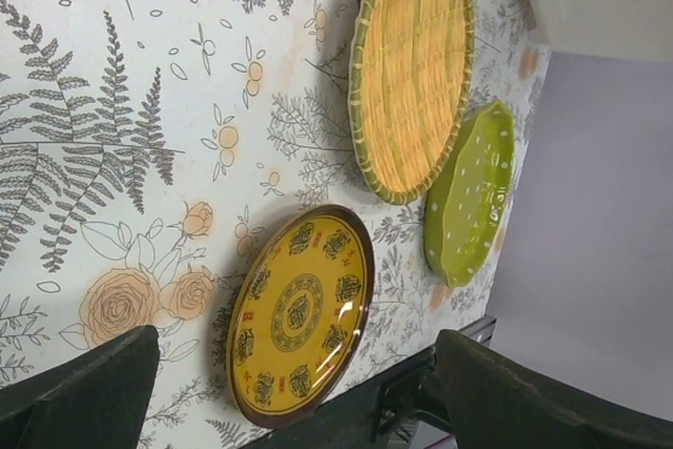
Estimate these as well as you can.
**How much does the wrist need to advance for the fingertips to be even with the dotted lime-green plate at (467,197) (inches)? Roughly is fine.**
about 12 inches

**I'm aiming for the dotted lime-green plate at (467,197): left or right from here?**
right

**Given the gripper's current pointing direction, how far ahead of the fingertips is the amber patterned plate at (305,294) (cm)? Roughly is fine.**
about 12 centimeters

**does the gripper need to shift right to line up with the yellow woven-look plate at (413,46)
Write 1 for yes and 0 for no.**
1

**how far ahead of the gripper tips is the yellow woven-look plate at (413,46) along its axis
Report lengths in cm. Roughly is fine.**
about 26 centimeters

